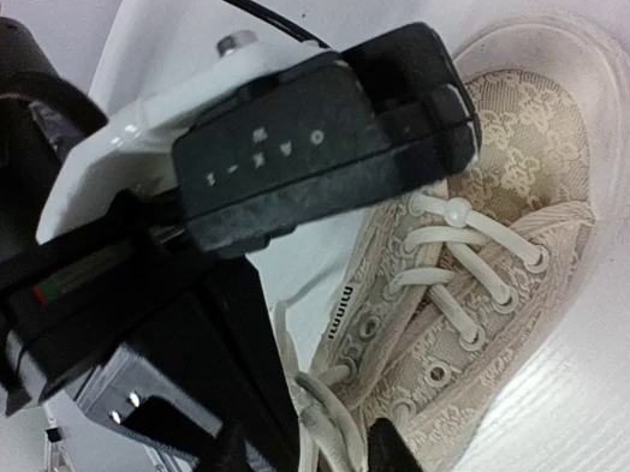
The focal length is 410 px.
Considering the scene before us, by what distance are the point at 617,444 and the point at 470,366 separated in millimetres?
97

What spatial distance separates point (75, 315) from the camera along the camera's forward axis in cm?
7.6

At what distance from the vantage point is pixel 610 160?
10.2 centimetres

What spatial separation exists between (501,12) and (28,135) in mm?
198

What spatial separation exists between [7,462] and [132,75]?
201.1 cm

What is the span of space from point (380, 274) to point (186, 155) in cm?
9.2

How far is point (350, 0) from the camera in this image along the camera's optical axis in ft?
0.712

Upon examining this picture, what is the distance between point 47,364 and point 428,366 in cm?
10.9

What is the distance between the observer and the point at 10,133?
0.097 m

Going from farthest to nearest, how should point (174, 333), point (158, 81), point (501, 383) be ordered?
point (158, 81)
point (501, 383)
point (174, 333)

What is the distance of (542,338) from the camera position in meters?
0.122

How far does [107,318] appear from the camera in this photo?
8.1cm

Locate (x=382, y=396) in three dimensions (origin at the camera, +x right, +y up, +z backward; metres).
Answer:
(0.022, -0.053, -0.129)

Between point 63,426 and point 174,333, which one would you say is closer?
point 174,333

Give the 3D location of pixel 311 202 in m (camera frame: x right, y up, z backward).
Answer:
(0.000, 0.005, -0.059)

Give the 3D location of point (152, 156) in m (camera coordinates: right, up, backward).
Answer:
(-0.034, 0.016, -0.080)

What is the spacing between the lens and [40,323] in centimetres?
7.0

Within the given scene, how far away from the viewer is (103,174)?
0.079 meters

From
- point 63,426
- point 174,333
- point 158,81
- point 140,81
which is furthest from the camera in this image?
point 63,426

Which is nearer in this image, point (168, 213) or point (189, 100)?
point (189, 100)

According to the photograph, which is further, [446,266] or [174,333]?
[446,266]

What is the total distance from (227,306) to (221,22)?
27.2 centimetres

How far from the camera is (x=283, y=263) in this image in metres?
0.257
